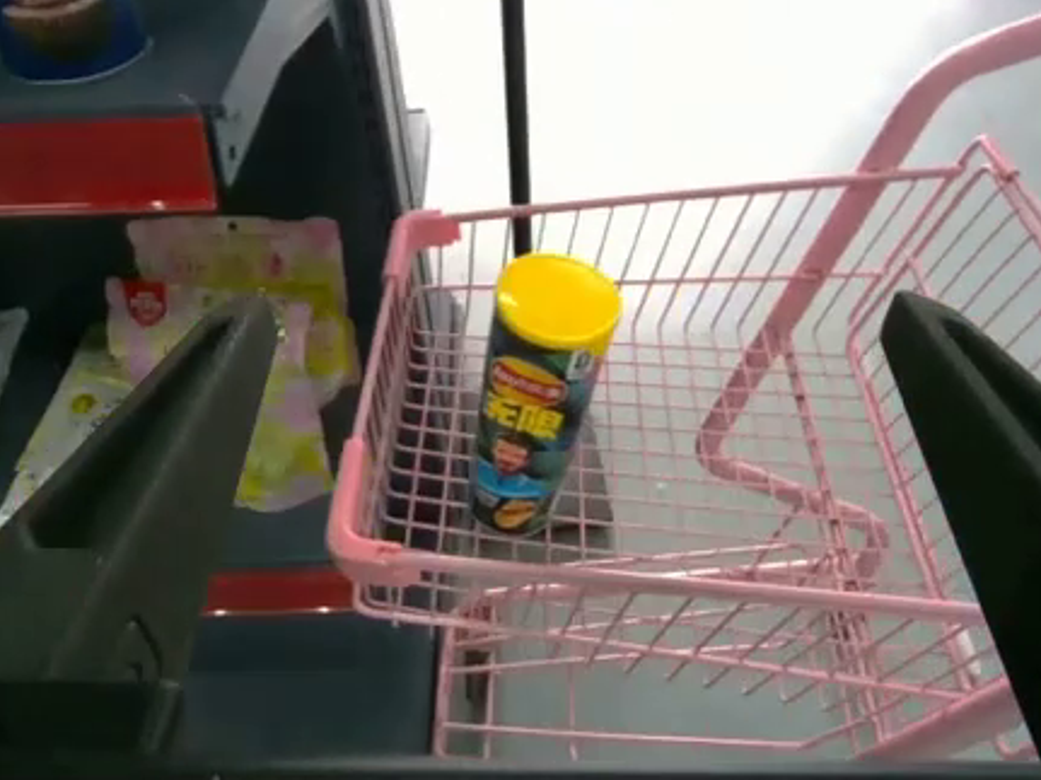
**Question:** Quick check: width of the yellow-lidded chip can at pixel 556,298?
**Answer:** 62 millimeters.

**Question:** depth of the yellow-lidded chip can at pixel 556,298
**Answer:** 432 millimeters.

